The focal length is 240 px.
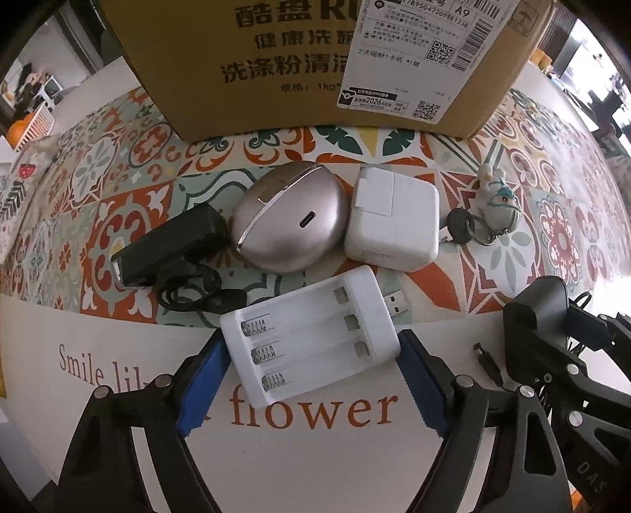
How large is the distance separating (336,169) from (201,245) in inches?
3.66

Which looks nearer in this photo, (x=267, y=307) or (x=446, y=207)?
(x=267, y=307)

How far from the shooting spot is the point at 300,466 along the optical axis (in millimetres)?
104

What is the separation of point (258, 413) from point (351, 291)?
8.4cm

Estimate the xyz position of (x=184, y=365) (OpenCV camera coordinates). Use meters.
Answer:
(-0.051, 0.038, 0.081)

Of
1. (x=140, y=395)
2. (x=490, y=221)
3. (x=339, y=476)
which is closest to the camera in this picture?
(x=140, y=395)

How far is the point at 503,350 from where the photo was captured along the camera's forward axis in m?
0.115

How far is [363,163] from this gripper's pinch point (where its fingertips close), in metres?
0.109

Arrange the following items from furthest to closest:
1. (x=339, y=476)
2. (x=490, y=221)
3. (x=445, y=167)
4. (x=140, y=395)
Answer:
(x=445, y=167) > (x=490, y=221) > (x=339, y=476) > (x=140, y=395)

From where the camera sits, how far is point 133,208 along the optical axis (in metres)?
0.144

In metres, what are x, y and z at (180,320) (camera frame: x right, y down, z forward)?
(-0.078, 0.030, 0.125)

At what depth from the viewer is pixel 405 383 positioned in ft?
0.375

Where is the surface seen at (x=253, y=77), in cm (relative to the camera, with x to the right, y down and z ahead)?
(-3.4, -11.1, 10.6)

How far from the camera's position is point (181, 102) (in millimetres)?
113

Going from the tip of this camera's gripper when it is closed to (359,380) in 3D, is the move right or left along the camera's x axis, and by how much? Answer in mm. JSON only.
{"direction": "right", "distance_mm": 25}

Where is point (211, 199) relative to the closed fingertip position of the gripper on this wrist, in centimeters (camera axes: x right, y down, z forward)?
(-6.5, -7.9, 1.2)

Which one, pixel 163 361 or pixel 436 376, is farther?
pixel 163 361

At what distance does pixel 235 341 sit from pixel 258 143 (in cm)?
13.2

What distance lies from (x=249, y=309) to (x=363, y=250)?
5.8 centimetres

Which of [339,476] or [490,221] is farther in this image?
[490,221]

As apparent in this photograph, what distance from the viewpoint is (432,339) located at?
11.9 centimetres

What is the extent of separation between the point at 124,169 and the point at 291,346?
0.207 meters

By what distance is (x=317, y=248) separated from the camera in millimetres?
109

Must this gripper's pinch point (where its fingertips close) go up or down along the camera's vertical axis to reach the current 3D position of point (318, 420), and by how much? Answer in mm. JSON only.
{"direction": "down", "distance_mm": 46}

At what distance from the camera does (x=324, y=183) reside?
0.111 m

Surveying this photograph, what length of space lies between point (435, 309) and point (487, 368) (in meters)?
0.056

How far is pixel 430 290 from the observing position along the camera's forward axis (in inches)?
4.93
